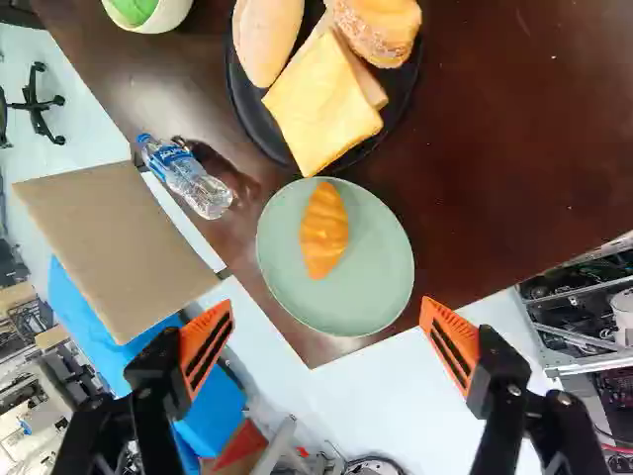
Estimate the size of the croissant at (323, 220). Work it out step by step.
True size ~ 14.0 cm
Opposite edges: (323, 181), (323, 277)
Apparent size = 277 - 181 = 96 px
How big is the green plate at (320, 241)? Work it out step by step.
True size ~ 25.9 cm
Opposite edges: (274, 195), (396, 318)
Apparent size = sqrt((396 - 274)**2 + (318 - 195)**2) = 173 px
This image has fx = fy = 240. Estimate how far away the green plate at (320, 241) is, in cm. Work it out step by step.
Distance from the camera = focal length * true size / apparent size = 240 * 25.9 / 173 = 35.9 cm
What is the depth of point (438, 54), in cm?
24.1
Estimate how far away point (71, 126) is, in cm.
191.1
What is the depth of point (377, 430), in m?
1.581
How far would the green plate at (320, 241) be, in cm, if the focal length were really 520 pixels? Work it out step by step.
Distance from the camera = focal length * true size / apparent size = 520 * 25.9 / 173 = 77.8 cm
